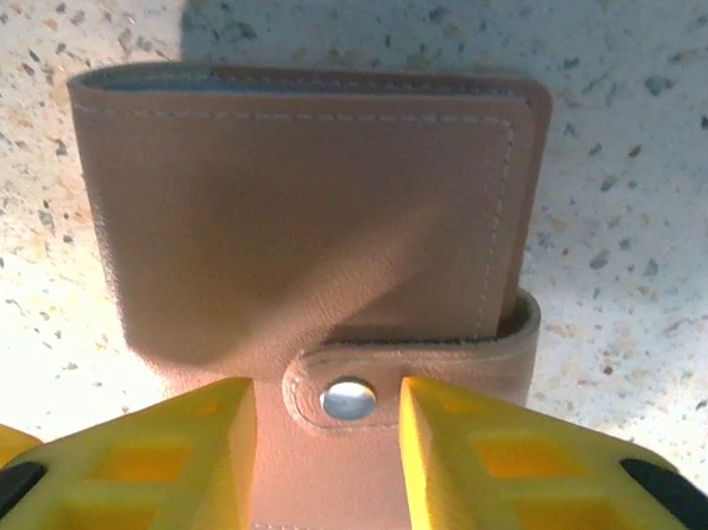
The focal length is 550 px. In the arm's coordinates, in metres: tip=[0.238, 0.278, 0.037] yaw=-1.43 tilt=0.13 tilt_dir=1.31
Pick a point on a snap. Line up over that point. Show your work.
Snap: pixel (351, 399)
Where the gripper would land: (331, 380)
Error right in the image ≈ 0.003 m
Error up in the image ≈ -0.005 m
Image right, in the arm's axes = (cos(yaw), sin(yaw)) = (cos(-1.43), sin(-1.43)) = (0.140, -0.990)
Image up, in the arm's axes = (-sin(yaw), cos(yaw)) = (0.990, 0.140)
Move = error right × image right + error up × image up = 0.003 × (0.140, -0.990) + (-0.005) × (0.990, 0.140) = (-0.005, -0.004) m
Target = tip + move = (0.238, 0.278) + (-0.005, -0.004) = (0.233, 0.274) m
Length of the move = √((-0.005)² + (-0.004)²) = 0.006 m
Already lined up (within 0.02 m)? 0.006 < 0.02, so yes
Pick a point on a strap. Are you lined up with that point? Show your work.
Strap: pixel (469, 350)
Where the gripper would land: (331, 380)
Error right in the image ≈ 0.024 m
Error up in the image ≈ 0.007 m
Image right, in the arm's axes = (cos(yaw), sin(yaw)) = (cos(-1.43), sin(-1.43)) = (0.140, -0.990)
Image up, in the arm's axes = (-sin(yaw), cos(yaw)) = (0.990, 0.140)
Move = error right × image right + error up × image up = 0.024 × (0.140, -0.990) + 0.007 × (0.990, 0.140) = (0.010, -0.023) m
Target = tip + move = (0.238, 0.278) + (0.010, -0.023) = (0.248, 0.255) m
Length of the move = √(0.010² + (-0.023)²) = 0.025 m
Lined up (within 0.02 m)? 0.025 ≥ 0.02, so no
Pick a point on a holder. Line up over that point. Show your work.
Holder: pixel (303, 211)
Where the gripper would land: (331, 380)
Error right in the image ≈ -0.005 m
Error up in the image ≈ 0.032 m
Image right, in the arm's axes = (cos(yaw), sin(yaw)) = (cos(-1.43), sin(-1.43)) = (0.140, -0.990)
Image up, in the arm's axes = (-sin(yaw), cos(yaw)) = (0.990, 0.140)
Move = error right × image right + error up × image up = -0.005 × (0.140, -0.990) + 0.032 × (0.990, 0.140) = (0.031, 0.009) m
Target = tip + move = (0.238, 0.278) + (0.031, 0.009) = (0.269, 0.287) m
Length of the move = √(0.031² + 0.009²) = 0.032 m
Already lined up (within 0.02 m)? 0.032 ≥ 0.02, so no
